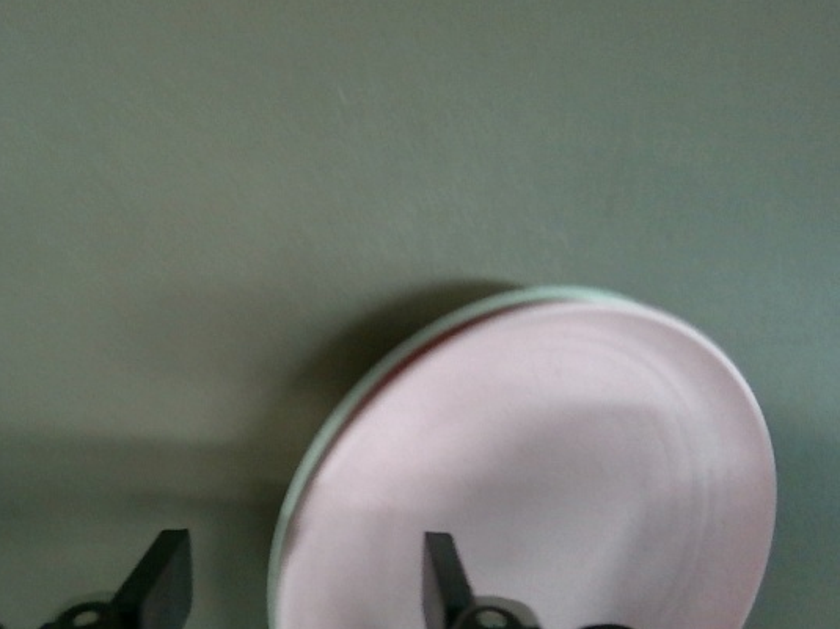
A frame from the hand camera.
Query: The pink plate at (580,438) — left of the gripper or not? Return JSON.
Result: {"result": false}
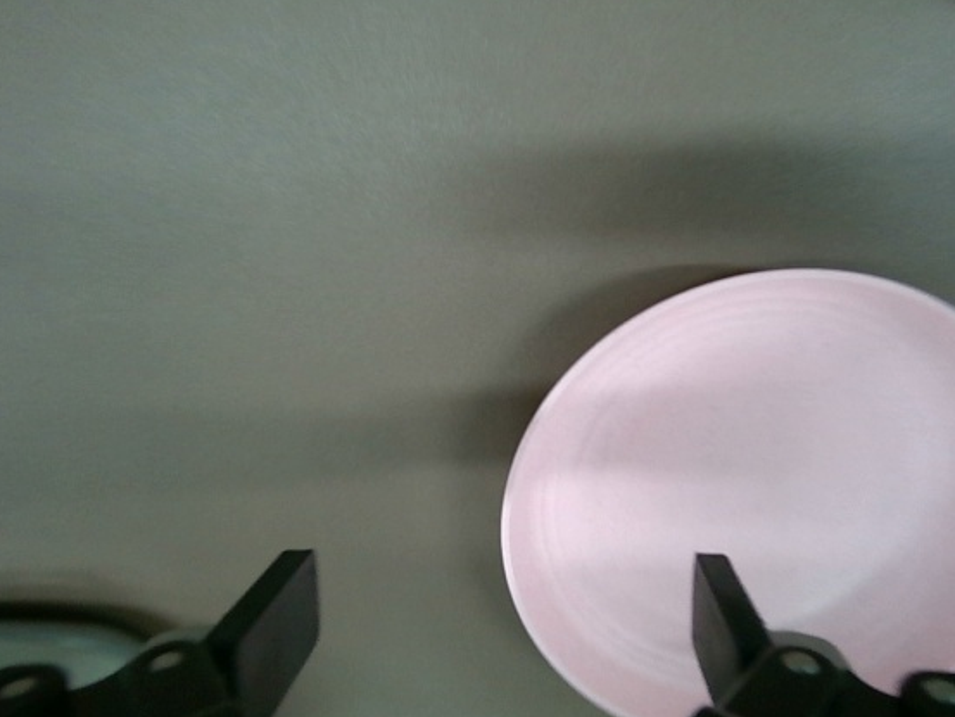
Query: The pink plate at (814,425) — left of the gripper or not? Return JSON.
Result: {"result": false}
